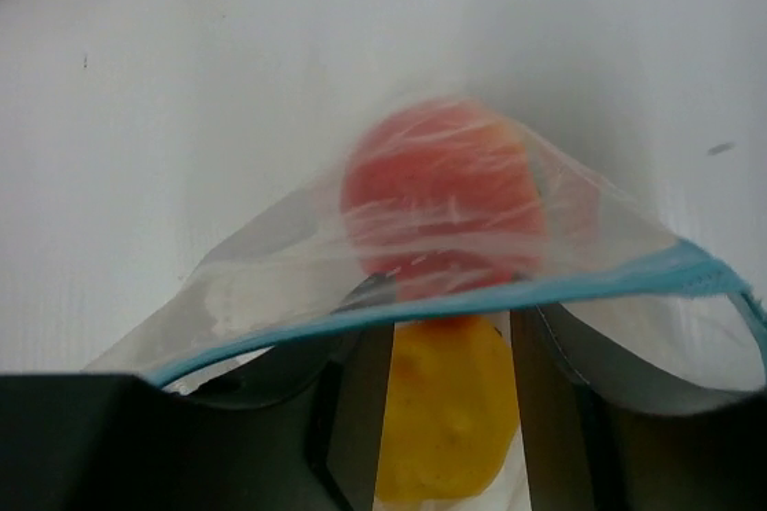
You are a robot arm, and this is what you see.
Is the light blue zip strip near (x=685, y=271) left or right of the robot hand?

right

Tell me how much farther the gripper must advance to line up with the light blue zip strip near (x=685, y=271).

~5.4 cm

